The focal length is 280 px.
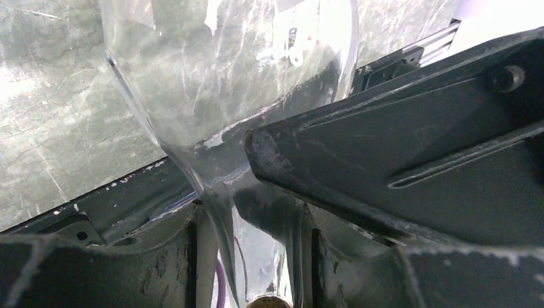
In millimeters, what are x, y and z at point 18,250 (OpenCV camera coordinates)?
(-31, 12, 33)

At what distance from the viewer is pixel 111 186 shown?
0.759ft

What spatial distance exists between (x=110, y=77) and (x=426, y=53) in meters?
0.613

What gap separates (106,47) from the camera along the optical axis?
0.180 meters

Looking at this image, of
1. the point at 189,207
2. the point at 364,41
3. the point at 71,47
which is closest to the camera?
the point at 189,207

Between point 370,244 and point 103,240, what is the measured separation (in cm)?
24.7

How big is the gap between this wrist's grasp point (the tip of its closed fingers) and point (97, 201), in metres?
0.161

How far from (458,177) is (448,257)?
4.9cm

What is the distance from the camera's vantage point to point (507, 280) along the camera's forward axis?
31 mm

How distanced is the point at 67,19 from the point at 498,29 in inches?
30.38

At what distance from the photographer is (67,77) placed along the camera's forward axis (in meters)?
0.170

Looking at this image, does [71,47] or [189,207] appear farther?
[71,47]

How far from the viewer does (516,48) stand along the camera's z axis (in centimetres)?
7.2

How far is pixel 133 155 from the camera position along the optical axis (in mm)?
232

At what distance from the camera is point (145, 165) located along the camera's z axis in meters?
0.246

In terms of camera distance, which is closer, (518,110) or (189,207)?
(518,110)

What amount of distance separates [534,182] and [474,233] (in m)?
0.024

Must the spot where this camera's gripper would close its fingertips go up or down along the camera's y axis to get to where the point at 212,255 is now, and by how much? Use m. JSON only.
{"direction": "down", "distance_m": 0.021}

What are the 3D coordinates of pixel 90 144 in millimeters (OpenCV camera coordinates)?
(-132, -9, 202)

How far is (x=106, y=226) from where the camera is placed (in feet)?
0.811

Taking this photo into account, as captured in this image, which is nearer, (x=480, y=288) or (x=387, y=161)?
(x=480, y=288)

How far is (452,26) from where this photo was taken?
24.12 inches

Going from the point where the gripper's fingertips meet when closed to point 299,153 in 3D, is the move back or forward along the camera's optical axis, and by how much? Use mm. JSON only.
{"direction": "back", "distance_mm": 78}

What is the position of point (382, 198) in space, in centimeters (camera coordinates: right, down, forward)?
(2.7, 1.0, 6.7)

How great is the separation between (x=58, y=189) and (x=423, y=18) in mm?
577

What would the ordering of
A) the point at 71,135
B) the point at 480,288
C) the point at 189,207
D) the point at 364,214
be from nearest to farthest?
the point at 480,288 → the point at 364,214 → the point at 189,207 → the point at 71,135

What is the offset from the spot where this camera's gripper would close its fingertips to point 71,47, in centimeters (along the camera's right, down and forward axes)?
(-11.3, -8.2, 1.4)
